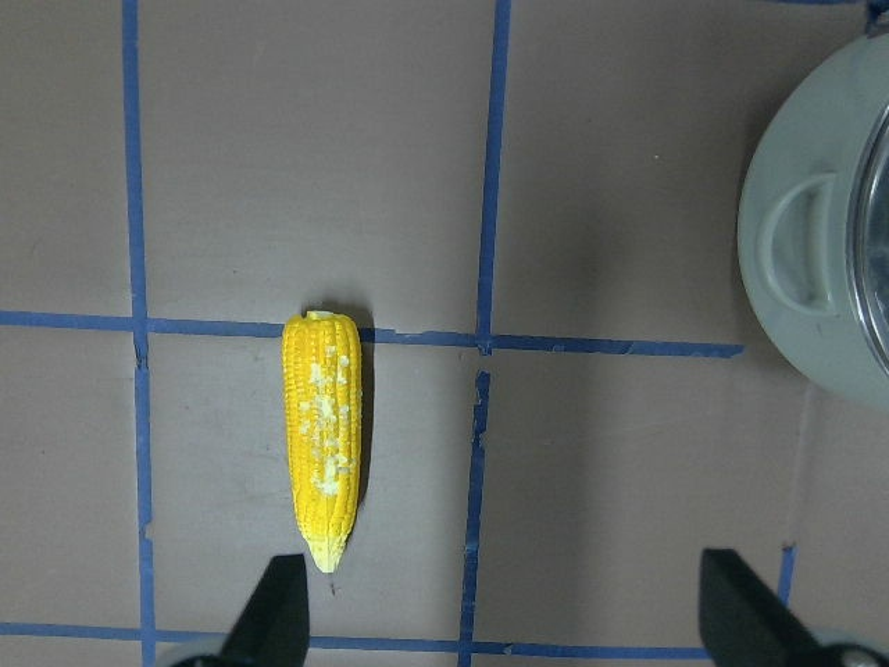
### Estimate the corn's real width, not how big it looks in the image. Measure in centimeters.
4.6 cm wide.

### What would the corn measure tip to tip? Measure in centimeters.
About 17.9 cm, I think.

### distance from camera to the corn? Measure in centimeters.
It's roughly 40.3 cm from the lens.

